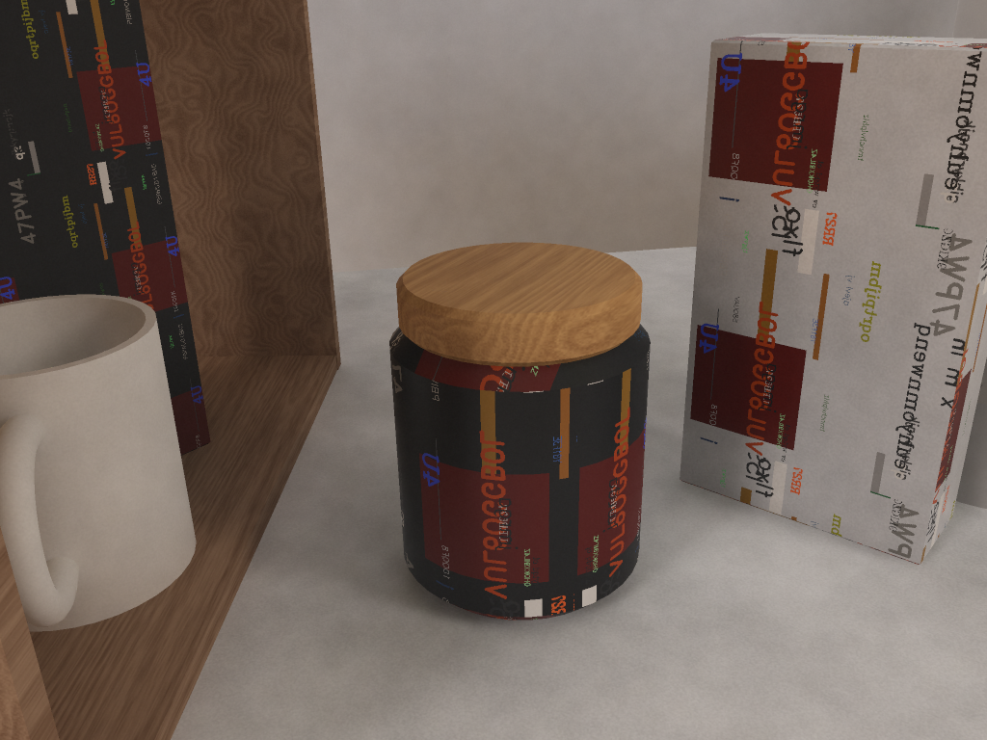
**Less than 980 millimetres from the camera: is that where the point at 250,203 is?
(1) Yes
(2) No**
1

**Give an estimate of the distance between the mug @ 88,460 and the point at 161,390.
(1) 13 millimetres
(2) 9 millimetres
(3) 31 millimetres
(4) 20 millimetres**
3

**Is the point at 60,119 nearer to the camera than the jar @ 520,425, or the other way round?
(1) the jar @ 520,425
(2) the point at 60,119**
1

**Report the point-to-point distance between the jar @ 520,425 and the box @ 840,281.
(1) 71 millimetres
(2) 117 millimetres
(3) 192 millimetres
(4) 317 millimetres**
2

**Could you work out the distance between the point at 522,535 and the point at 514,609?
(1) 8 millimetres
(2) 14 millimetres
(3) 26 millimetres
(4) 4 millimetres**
3

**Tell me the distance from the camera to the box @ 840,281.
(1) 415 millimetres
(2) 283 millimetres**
2

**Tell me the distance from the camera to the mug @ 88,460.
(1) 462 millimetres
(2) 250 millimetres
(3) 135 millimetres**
2

